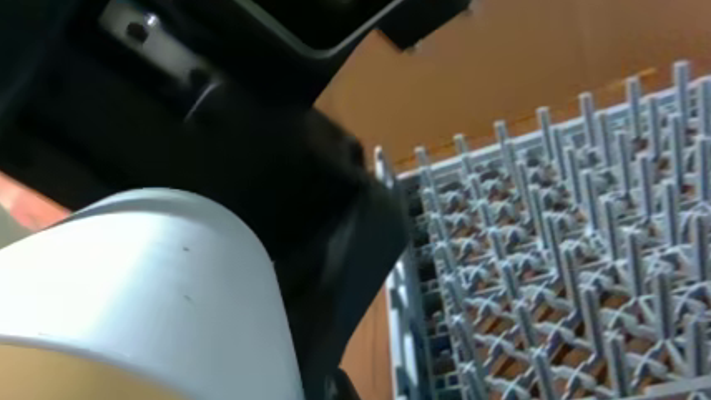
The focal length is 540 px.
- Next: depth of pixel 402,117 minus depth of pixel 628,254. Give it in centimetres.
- ~31.0cm
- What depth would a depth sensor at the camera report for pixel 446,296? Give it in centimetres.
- ~59.6cm
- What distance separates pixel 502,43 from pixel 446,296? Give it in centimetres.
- ~41.8cm
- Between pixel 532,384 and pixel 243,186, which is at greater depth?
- pixel 532,384
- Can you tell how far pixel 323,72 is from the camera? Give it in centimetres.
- ~14.4cm
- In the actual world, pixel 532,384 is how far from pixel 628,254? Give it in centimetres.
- ~17.3cm
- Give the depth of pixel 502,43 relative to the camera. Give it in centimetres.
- ~82.2cm
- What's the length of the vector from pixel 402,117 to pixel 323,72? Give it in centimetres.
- ~73.7cm
